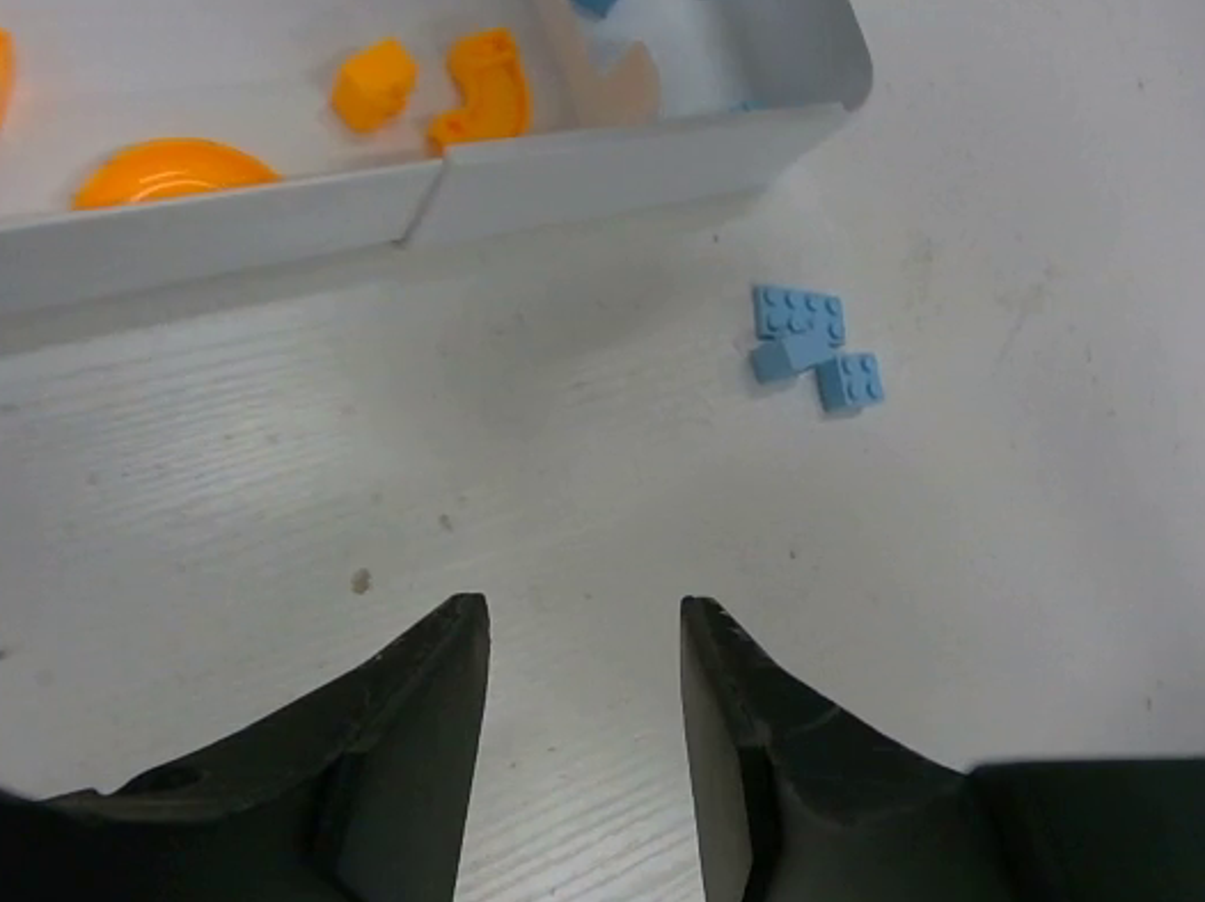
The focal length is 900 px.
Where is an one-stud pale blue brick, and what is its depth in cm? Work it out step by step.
Location: (851, 376)
Edges: (818, 386), (879, 376)
Size in the image = sqrt((879 - 818)^2 + (386 - 376)^2) = 62 px
Real size ≈ 1.9 cm
Distance from the camera = focal length * real size / size in the image = 900 * 1.9 / 62 = 27.6 cm
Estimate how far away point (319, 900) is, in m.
0.07
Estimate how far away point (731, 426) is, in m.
0.26
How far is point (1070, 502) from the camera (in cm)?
32.6
